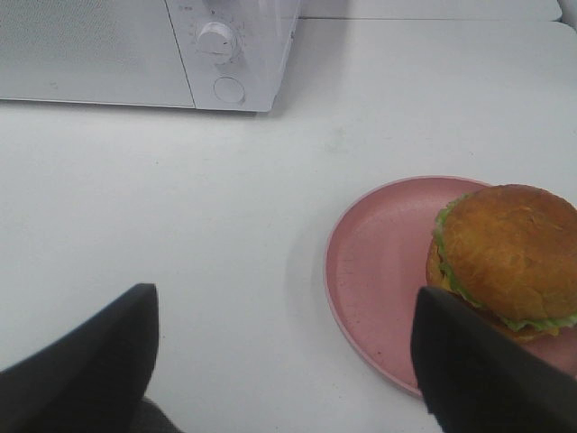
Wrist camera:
[request] In the left-right direction, how far is the pink plate at (379,262) from the fingers? (Unit: cm) A rough figure will do. Don't use digits.
[reply] Eight centimetres right
[request] How far off is the burger at (509,257) from the hand's fingertips? (Unit: cm) A rough figure will do. Don't use digits.
[reply] Twenty-two centimetres
